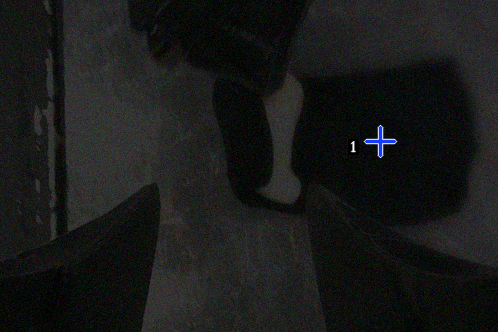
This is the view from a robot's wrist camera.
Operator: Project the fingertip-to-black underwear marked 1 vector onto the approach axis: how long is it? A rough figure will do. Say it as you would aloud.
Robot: five centimetres
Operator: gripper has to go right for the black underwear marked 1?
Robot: yes
